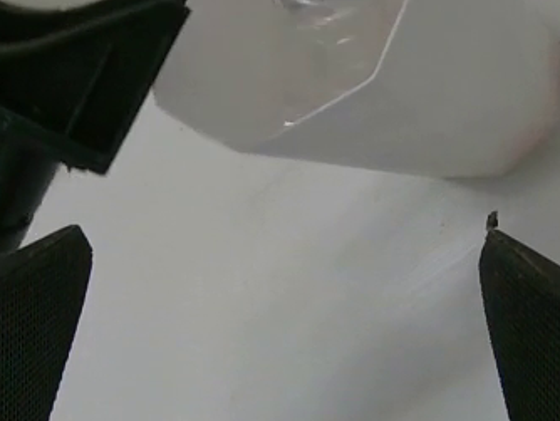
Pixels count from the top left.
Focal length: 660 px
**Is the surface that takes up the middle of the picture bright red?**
No, it's whitish grey.

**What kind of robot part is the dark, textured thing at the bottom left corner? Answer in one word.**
Finger

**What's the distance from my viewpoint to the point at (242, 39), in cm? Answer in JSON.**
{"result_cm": 46.4}

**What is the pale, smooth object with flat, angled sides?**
A whitish plastic-looking container

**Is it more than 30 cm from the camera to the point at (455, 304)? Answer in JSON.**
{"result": true}

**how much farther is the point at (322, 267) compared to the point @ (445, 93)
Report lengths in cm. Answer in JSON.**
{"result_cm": 29.6}

